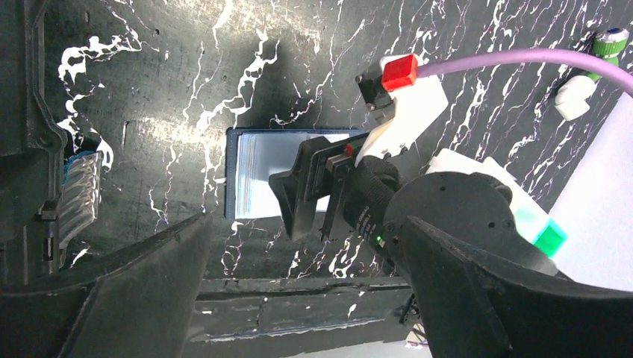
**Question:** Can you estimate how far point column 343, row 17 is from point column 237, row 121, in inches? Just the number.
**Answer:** 5.8

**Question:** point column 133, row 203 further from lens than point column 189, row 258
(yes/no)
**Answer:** yes

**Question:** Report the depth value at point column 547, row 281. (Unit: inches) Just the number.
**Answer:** 2.9

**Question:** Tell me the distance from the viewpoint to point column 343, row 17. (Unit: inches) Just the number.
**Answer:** 12.6

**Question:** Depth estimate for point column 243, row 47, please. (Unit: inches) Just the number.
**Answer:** 11.4

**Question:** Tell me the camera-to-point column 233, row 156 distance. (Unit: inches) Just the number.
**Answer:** 12.9

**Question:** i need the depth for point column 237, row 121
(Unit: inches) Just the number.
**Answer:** 12.5

